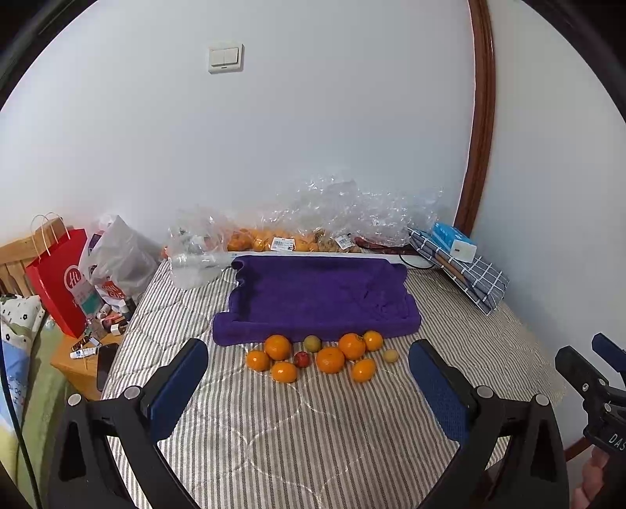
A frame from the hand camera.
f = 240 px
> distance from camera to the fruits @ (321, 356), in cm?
The estimated depth of the fruits @ (321, 356) from the camera is 33.5 cm.
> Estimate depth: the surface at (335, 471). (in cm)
The estimated depth of the surface at (335, 471) from the camera is 21.1 cm.
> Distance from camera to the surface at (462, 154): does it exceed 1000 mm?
no
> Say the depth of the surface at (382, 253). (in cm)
The distance from the camera to the surface at (382, 253) is 62.5 cm.
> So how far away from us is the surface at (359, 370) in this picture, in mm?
The surface at (359, 370) lies at roughly 320 mm from the camera.
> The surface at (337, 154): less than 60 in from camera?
yes
